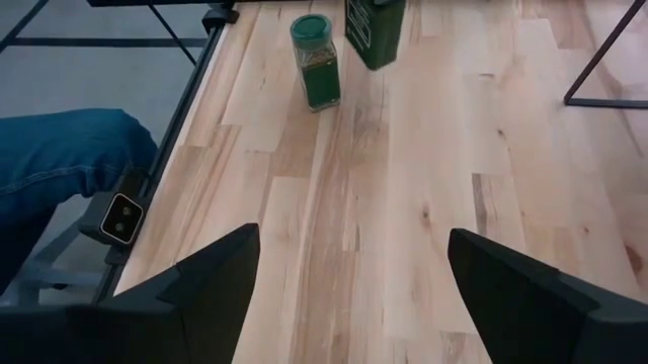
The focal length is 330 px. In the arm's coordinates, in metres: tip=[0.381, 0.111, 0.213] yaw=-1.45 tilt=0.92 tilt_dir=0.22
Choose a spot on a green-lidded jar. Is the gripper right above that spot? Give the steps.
Green-lidded jar: at (316, 59)
Spot straight below the gripper: (368, 333)
Gap right in the image ≈ -0.037 m
Gap up in the image ≈ 0.262 m
Image right, in the arm's axes = (cos(yaw), sin(yaw)) = (cos(-1.45), sin(-1.45)) = (0.121, -0.993)
Image up, in the arm's axes = (-sin(yaw), cos(yaw)) = (0.993, 0.121)
Move = gap right × image right + gap up × image up = -0.037 × (0.121, -0.993) + 0.262 × (0.993, 0.121) = (0.256, 0.068) m
Goal = tip + move = (0.381, 0.111) + (0.256, 0.068) = (0.637, 0.179) m
Length of the move = √(0.256² + 0.068²) = 0.265 m
Lined up (within 0.02 m)? 0.265 ≥ 0.02, so no
